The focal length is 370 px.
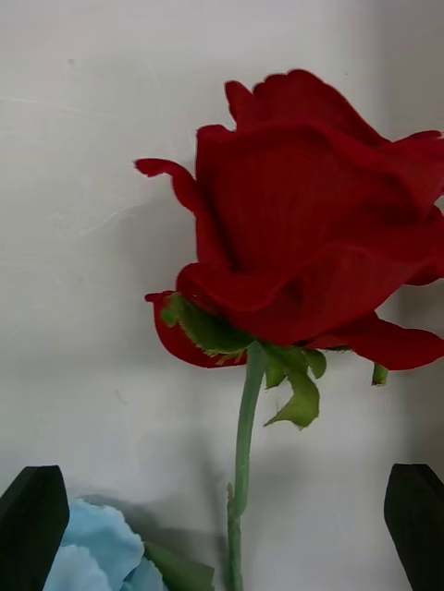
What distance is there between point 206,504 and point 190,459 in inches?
0.89

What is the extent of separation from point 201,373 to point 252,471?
0.05m

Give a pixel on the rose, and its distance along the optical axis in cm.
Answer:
(304, 223), 7.0 cm

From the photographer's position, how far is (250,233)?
0.249 ft

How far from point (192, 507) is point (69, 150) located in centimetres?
14.8

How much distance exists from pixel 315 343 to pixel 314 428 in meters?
0.07

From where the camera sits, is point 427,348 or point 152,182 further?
point 152,182

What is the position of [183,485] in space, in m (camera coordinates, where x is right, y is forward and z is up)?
(-0.014, 0.150, -0.079)

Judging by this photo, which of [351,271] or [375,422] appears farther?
[375,422]

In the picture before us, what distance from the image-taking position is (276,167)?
67 mm

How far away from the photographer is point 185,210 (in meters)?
0.13

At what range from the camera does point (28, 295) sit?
0.14 meters

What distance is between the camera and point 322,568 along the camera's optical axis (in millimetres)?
157

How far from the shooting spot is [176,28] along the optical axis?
4.63 inches

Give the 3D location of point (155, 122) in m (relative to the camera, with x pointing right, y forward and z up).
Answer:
(-0.021, 0.123, 0.060)

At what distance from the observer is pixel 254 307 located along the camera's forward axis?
0.07 metres

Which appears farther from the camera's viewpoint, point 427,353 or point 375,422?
point 375,422

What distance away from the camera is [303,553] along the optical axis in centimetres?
15.6
